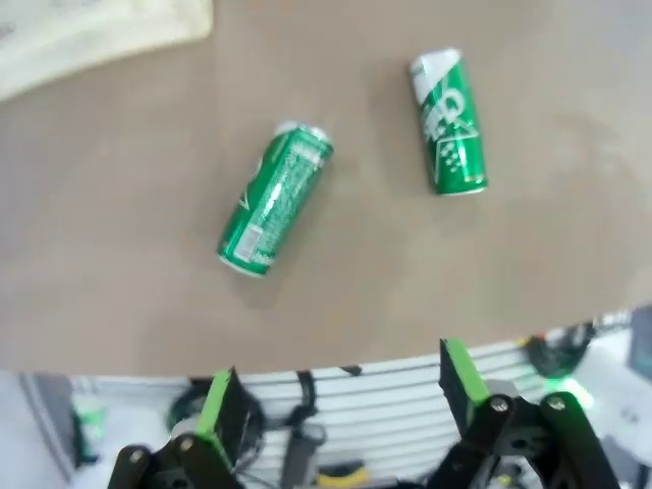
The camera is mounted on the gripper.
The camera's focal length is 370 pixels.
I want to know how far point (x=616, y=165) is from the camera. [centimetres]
37.8 centimetres.
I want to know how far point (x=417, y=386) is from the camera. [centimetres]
54.8 centimetres.
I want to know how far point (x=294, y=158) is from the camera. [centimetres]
28.4 centimetres.
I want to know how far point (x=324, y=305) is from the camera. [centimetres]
36.5 centimetres.
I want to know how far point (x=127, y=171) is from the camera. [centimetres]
30.8 centimetres.
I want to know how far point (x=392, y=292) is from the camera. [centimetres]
37.9 centimetres.
